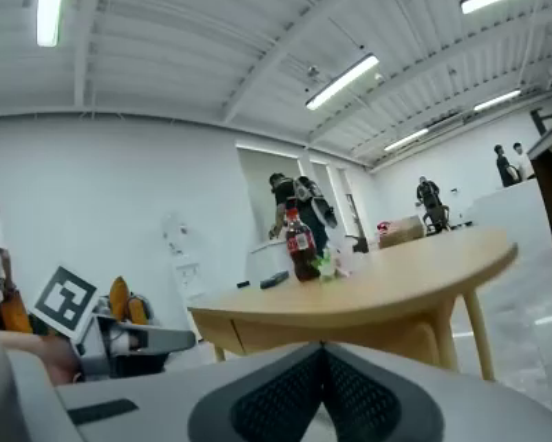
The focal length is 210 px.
what's the gap in depth from the point at (x=236, y=87) to the point at (x=344, y=150)
2.47 m.

Give me the direct distance from the point at (x=240, y=280) to the point at (x=253, y=130).
2.41 m.

Using depth, how far is the point at (x=344, y=150) from the point at (x=175, y=265)?
4.83 m.

Is it the case that the point at (x=253, y=130) lies farther from the camera than the point at (x=168, y=295)? Yes or no?
Yes.

